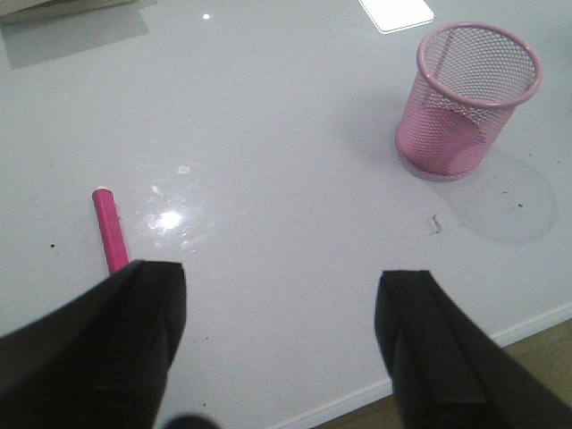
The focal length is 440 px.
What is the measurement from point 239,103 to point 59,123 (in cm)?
17.4

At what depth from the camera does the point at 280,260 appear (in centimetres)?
35.0

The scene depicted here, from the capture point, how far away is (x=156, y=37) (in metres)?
0.486

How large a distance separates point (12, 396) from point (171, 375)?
0.265 metres

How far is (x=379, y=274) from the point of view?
0.343m

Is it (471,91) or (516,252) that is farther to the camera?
(471,91)

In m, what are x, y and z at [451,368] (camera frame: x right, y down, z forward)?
(0.029, 0.031, 0.078)

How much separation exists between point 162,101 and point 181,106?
2.2 centimetres

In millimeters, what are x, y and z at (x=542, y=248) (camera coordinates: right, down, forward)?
(204, 43, 353)

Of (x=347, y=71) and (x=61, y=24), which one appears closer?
(x=347, y=71)

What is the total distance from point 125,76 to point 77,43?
0.262ft

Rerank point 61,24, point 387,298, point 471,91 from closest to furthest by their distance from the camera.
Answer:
point 387,298 < point 471,91 < point 61,24

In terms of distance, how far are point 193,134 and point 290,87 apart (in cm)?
11.0

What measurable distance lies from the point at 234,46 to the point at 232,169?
162mm

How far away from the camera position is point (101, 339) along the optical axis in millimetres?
83

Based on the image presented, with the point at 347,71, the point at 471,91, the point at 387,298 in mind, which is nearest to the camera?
the point at 387,298

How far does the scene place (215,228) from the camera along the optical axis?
0.365 metres

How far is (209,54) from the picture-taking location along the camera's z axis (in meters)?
0.472

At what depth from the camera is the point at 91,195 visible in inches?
15.10

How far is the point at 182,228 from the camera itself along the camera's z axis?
36.5cm

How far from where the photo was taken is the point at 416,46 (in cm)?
47.4

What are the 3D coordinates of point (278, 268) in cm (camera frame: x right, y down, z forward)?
(-0.7, 5.9, 34.7)

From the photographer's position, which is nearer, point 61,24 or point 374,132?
point 374,132
